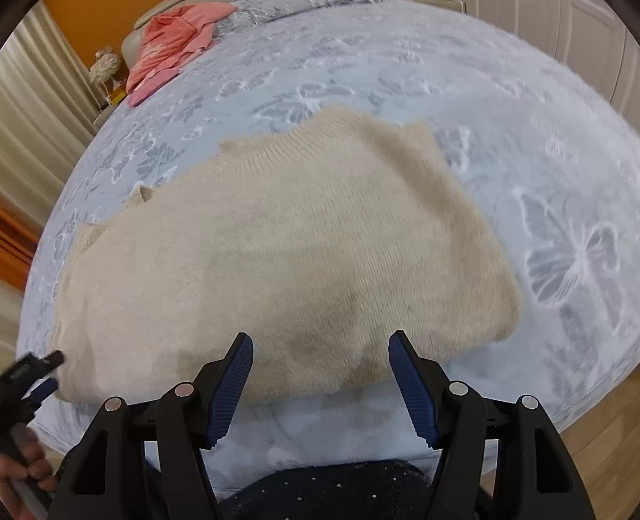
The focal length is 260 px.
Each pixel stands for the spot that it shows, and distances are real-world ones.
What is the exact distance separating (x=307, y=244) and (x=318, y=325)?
5.3cm

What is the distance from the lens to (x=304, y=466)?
0.425 ft

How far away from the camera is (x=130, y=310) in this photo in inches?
7.14

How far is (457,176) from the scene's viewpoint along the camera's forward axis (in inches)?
8.11

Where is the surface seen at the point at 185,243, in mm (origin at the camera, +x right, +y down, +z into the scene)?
(-115, -15, 204)

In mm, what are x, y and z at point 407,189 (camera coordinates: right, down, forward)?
(61, -50, 172)

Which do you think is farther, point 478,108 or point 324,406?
point 478,108

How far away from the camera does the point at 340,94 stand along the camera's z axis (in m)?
0.309

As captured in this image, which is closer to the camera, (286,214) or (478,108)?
(286,214)

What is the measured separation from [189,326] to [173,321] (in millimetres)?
17

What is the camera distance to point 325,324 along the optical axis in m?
0.140

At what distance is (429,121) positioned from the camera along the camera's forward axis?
248 millimetres

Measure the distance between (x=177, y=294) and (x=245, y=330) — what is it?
0.234 feet

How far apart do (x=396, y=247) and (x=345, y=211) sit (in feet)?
0.147

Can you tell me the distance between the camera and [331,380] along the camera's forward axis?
0.133 m

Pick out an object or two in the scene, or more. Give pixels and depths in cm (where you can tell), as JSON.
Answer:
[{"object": "beige knit sweater", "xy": [285, 250], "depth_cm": 16.9}, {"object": "pale blue butterfly-print cover", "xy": [531, 165], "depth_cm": 19.3}, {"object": "wooden floor", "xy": [607, 432]}]

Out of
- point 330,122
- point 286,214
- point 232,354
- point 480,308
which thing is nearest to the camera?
point 232,354

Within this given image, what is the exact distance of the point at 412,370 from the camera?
0.084 metres
